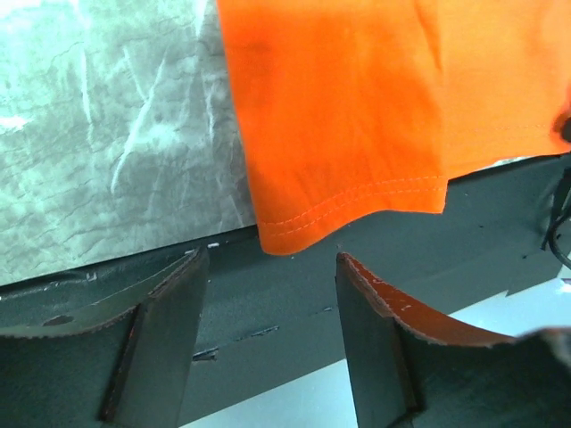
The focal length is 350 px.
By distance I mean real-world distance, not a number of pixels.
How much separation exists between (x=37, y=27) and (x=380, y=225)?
0.559ft

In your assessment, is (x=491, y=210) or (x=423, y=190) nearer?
(x=423, y=190)

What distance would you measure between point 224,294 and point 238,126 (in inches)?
3.29

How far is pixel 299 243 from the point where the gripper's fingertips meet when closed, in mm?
18

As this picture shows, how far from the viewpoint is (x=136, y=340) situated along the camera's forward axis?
8.0cm

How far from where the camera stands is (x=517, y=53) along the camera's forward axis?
0.591ft

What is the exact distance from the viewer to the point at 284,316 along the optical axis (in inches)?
7.73

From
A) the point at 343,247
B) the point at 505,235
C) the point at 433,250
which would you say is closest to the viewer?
the point at 343,247

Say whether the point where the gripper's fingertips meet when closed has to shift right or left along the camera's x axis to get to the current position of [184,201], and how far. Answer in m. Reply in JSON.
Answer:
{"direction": "left", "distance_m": 0.036}

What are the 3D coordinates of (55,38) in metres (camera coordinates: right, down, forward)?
(-0.070, -0.055, 0.106)

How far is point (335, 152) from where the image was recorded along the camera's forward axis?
15.4cm

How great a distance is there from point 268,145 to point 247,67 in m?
0.030

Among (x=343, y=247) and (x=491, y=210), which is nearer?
(x=343, y=247)

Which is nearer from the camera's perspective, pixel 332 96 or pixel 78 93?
pixel 78 93

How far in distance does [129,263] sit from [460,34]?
18.3cm

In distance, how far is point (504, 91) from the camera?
0.611 feet

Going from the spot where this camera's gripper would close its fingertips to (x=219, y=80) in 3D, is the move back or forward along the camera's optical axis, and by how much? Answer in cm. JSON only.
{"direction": "back", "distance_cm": 1.9}

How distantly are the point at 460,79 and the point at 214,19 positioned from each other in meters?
0.124

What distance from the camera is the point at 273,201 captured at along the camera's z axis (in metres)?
0.149

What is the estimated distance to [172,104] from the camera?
0.419 ft

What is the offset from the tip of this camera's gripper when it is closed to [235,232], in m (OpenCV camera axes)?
(-0.017, -0.010, 0.015)

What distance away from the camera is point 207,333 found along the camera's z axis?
0.180 metres

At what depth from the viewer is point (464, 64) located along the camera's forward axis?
17.0 cm

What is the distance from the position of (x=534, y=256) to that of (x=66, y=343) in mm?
333

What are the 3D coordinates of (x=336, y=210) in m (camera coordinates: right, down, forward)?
(0.025, -0.003, 0.164)

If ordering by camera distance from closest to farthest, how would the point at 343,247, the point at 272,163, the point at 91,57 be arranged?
the point at 91,57 < the point at 272,163 < the point at 343,247

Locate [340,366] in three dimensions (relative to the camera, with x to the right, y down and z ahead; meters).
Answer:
(0.040, 0.106, 0.245)
